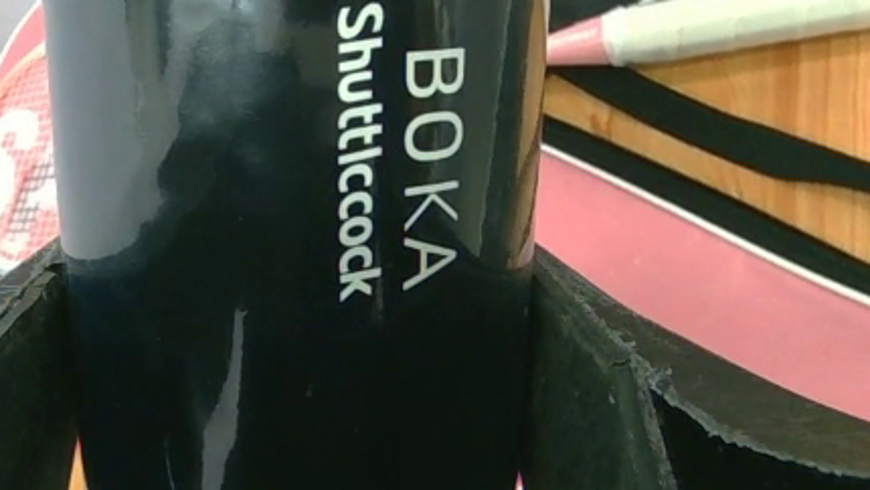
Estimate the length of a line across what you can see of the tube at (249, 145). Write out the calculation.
True span ~ 6.0 cm
Opposite edges: (55, 145), (537, 145)
Span in the image = 537 - 55 = 482 px
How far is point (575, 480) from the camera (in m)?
0.110
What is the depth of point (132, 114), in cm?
9.8
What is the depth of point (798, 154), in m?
0.336
